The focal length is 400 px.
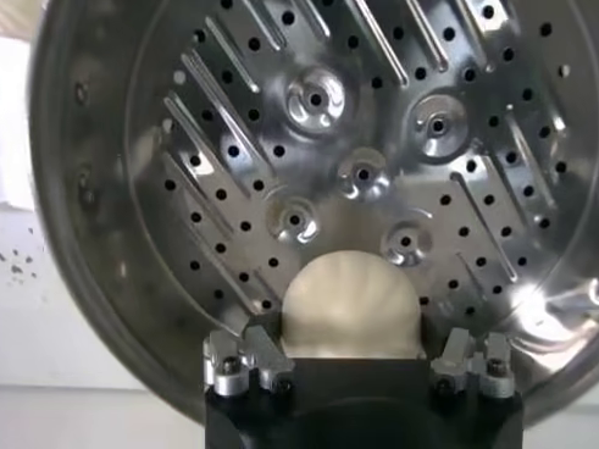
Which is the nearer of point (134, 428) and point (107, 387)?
point (134, 428)

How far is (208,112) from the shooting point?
0.785ft

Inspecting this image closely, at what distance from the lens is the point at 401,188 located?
24.1cm

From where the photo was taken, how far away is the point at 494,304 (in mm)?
260

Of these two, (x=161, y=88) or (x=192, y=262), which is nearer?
(x=161, y=88)

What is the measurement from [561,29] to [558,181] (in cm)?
8.5

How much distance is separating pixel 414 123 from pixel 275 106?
82mm

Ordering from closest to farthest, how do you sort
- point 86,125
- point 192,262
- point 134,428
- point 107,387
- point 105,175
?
point 86,125, point 105,175, point 192,262, point 134,428, point 107,387

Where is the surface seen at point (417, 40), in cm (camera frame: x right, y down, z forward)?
(6.5, -10.1, 21.5)

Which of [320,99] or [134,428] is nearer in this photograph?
[320,99]

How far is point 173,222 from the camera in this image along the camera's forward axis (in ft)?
0.863

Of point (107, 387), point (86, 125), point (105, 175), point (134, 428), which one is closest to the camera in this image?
point (86, 125)

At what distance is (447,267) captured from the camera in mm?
254

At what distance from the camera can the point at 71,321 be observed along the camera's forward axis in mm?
470

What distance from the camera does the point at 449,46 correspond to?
0.215m

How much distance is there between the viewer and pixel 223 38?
0.733 feet

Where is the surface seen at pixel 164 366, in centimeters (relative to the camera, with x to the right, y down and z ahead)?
(-7.1, 7.5, 21.7)

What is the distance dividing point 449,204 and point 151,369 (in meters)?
0.193

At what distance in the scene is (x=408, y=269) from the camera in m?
0.257

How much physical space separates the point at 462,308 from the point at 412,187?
0.093m

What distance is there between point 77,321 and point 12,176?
170 millimetres

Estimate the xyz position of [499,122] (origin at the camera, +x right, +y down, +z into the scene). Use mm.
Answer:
(117, -60, 224)

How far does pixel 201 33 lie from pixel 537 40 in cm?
18.5
